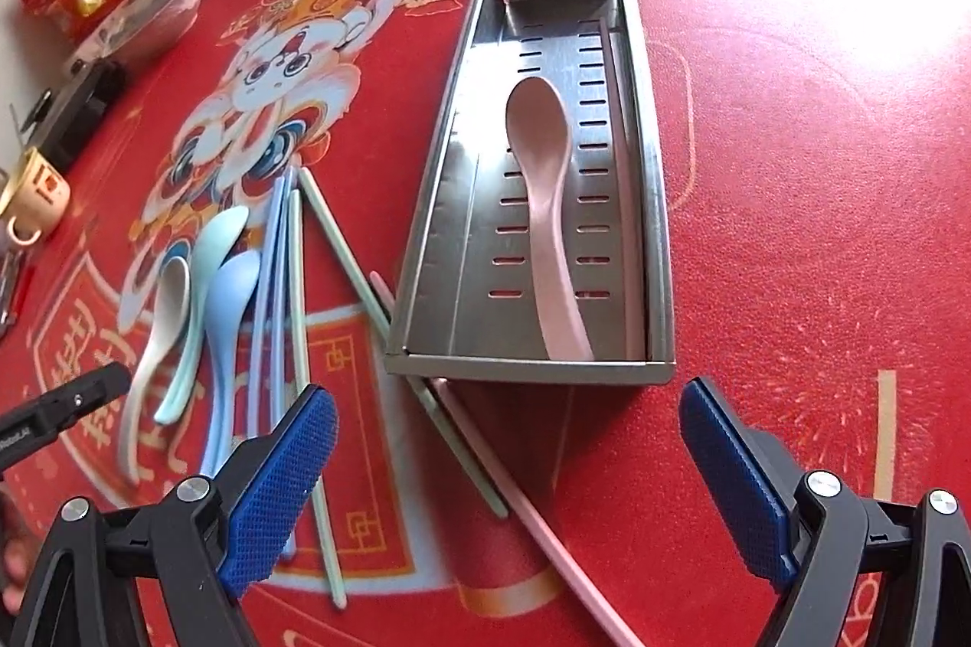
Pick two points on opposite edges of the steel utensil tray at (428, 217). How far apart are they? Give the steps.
True size ≈ 9.4 cm
Opposite edges: (426, 169), (659, 161)
Apparent size = √((659 - 426)² + (169 - 161)²) = 233 px
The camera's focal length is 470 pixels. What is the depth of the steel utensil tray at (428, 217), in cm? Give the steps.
Depth = focal length × true size / apparent size = 470 × 9.4 / 233 = 19.0 cm
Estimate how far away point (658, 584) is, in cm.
13.7
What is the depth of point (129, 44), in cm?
42.7
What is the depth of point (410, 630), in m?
0.147
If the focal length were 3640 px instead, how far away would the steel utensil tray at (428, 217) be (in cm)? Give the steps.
Depth = focal length × true size / apparent size = 3640 × 9.4 / 233 = 146.8 cm
